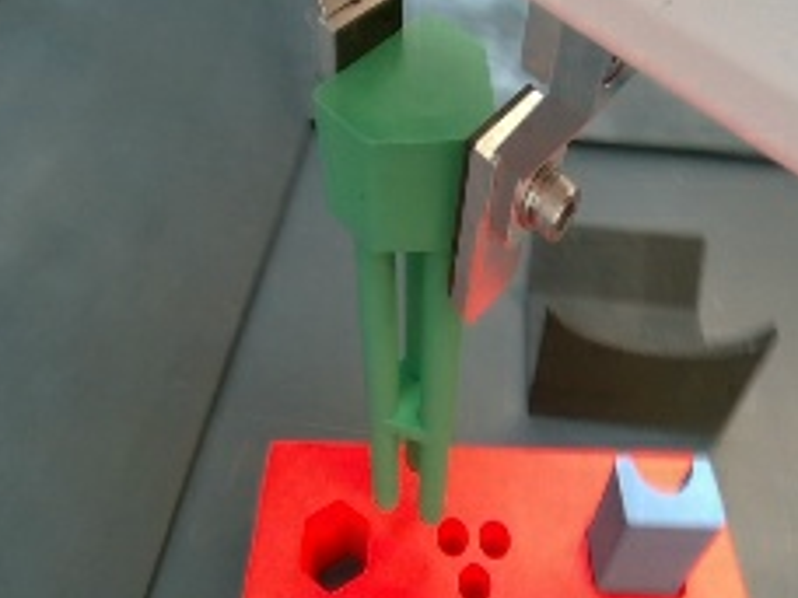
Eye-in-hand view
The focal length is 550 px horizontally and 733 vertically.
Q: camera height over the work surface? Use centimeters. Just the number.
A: 30.1
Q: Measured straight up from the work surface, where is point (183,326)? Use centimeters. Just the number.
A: 3.5
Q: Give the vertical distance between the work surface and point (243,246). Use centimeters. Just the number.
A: 2.1
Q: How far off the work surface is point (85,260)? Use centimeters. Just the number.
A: 8.4
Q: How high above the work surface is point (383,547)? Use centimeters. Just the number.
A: 4.9
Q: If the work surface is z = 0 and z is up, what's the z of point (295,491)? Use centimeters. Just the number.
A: 5.0
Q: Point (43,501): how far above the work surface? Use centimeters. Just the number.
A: 5.8
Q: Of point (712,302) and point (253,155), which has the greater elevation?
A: point (253,155)
